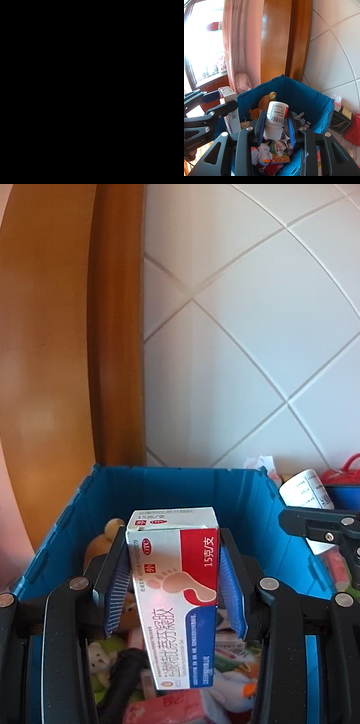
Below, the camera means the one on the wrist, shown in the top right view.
Q1. Roughly how far is the brown bear at column 266, row 103 from the tissue pack at column 336, row 101 in the actual scene in m? Format: JSON
A1. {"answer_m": 0.497}

Q2. Need the farther of the white duck plush at column 265, row 153 and the black box at column 340, row 122 from the camera. Format: JSON
A2. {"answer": "black box"}

Q3. what is distance between the pink curtain at column 237, row 47 and the surface at column 215, row 69
(in m) Format: JSON
A3. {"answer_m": 0.585}

